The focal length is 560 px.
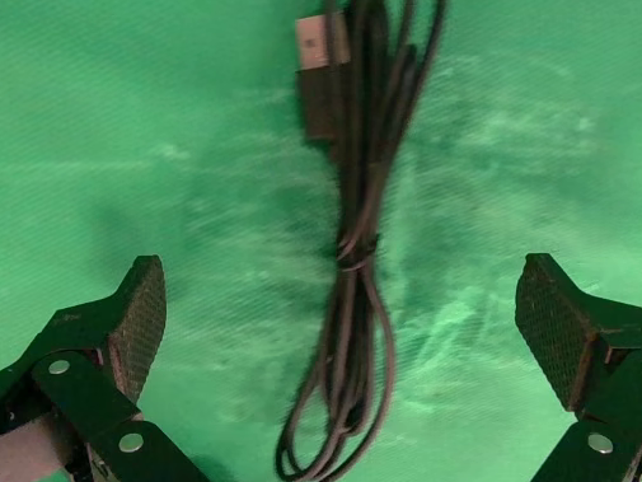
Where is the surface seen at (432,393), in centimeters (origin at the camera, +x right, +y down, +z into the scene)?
(3.5, 4.8, 17.3)

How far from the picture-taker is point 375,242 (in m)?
0.149

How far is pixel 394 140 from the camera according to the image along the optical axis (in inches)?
5.53

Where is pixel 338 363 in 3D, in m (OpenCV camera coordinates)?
(0.005, 0.034, 0.155)

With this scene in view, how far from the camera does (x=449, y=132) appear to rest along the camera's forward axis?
146mm

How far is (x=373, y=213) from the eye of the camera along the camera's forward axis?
14.5cm

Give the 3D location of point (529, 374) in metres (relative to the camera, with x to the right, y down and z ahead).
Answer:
(0.066, 0.042, 0.175)

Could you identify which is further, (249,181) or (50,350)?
(249,181)

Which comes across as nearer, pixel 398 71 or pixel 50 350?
pixel 50 350

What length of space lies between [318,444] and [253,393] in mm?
28

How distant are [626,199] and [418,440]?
0.315 feet

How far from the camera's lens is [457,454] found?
18.2 centimetres

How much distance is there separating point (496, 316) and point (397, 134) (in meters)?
0.065

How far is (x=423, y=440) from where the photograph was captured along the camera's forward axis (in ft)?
0.585

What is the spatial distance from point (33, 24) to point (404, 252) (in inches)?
4.25

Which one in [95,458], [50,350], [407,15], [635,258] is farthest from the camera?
[635,258]

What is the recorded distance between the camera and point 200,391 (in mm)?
162

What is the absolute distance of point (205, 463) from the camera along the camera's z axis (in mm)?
171

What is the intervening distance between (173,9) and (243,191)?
4.6 centimetres

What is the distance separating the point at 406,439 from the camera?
177 mm

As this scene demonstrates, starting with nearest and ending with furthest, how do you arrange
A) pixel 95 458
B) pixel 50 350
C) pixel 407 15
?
1. pixel 95 458
2. pixel 50 350
3. pixel 407 15

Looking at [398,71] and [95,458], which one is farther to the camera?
[398,71]
